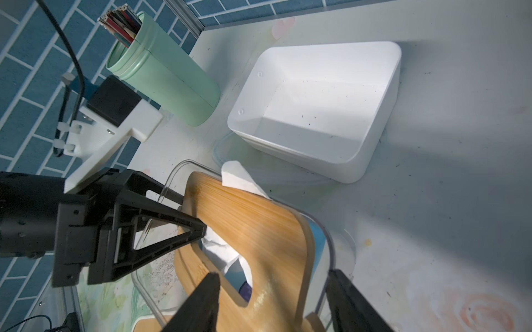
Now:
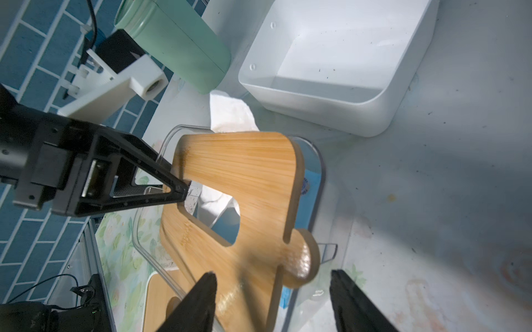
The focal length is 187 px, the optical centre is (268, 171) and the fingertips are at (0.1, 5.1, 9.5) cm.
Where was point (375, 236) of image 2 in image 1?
[355, 279]
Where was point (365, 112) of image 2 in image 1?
[343, 168]
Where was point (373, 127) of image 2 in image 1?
[350, 177]
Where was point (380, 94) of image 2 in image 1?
[356, 154]
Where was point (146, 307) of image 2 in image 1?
out of view
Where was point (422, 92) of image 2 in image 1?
[391, 145]
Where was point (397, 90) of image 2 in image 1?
[369, 146]
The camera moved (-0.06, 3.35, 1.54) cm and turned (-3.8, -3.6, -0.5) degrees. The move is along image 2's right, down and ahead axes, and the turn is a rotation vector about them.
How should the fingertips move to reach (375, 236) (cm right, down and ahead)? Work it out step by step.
Match in image 1: (355, 279)
Lens distortion: small, but non-square pixels can throw off triangulation
Depth ≈ 17.1 cm
Right of the camera ≈ 9.8 cm
Down from the camera ≈ 5.5 cm
Offset = (right, down, depth) - fingertips = (9.8, 5.5, 17.1) - (0.1, 5.1, 9.5) = (9.7, 0.4, 7.6) cm
Between the fingers? no
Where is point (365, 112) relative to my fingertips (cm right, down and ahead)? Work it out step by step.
Match in image 1: (343, 168)
Lens distortion: small, but non-square pixels can throw off triangulation
Depth ≈ 15.9 cm
Right of the camera ≈ 8.3 cm
Down from the camera ≈ -4.7 cm
Offset = (right, down, depth) - fingertips = (8.3, -4.7, 15.9) - (0.1, 5.1, 9.5) = (8.2, -9.8, 6.4) cm
Between the fingers? no
